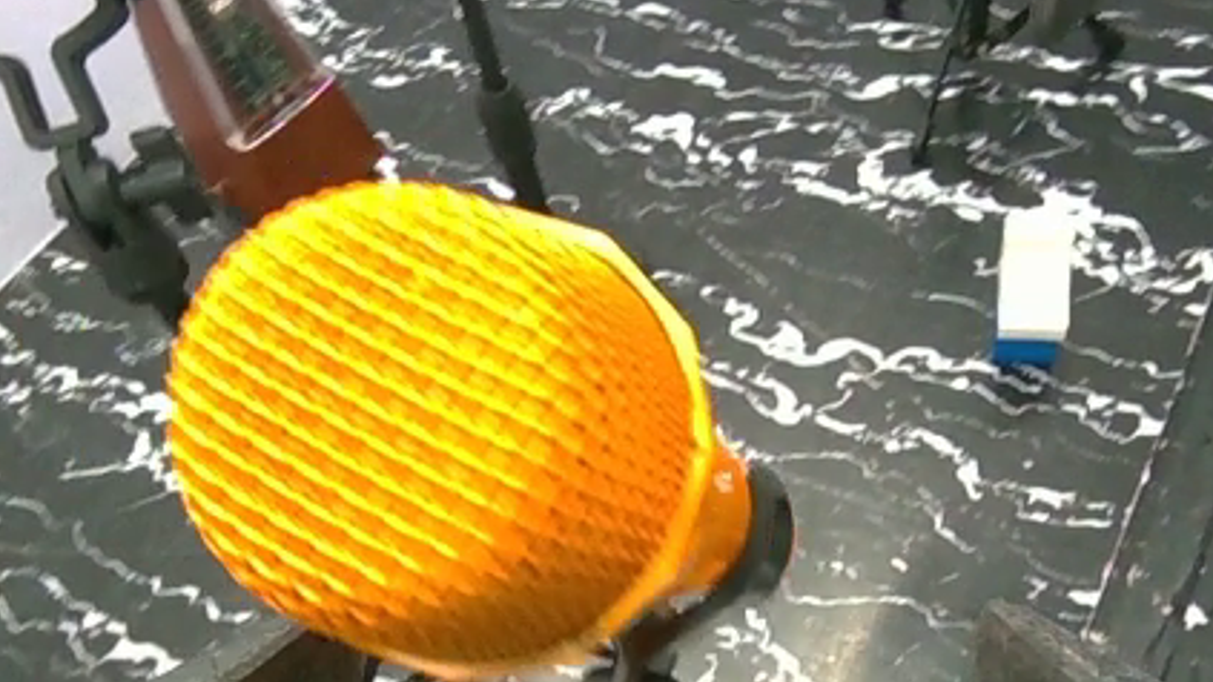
- If I tell someone to run a cable straight from the camera to one object, which needs more cable, the brown metronome or the microphone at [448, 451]?
- the brown metronome
- Relative to the microphone, does the brown metronome belong to the background or the foreground of the shot?
- the background
